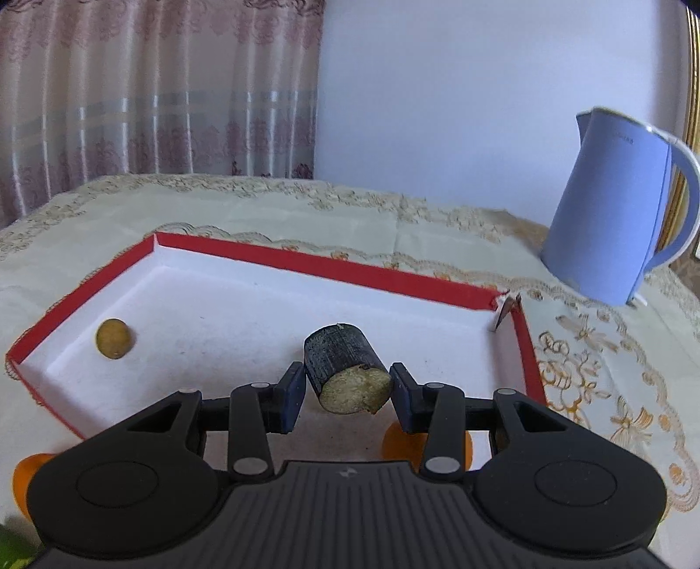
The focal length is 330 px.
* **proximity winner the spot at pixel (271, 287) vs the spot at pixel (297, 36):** spot at pixel (271, 287)
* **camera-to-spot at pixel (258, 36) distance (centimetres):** 83
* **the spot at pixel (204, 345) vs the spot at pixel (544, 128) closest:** spot at pixel (204, 345)
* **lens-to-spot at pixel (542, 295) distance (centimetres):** 31
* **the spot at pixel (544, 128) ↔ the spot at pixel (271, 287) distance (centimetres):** 92
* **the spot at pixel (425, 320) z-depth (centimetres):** 25
